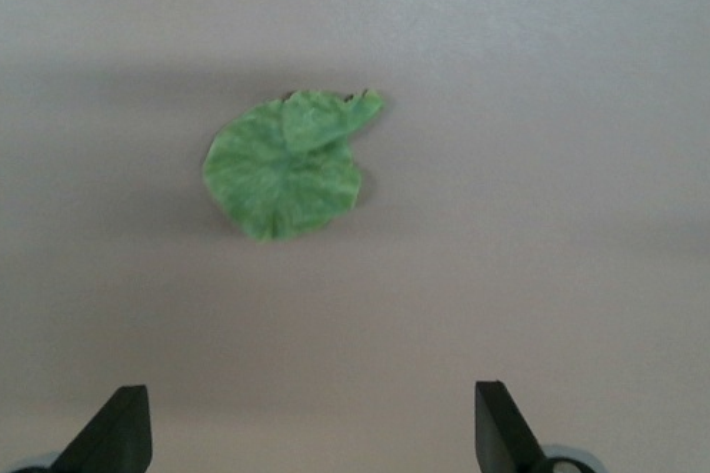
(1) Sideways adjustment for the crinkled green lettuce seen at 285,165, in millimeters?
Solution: 36 mm to the left
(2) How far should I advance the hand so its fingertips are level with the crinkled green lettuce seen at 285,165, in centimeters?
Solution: 25.7 cm
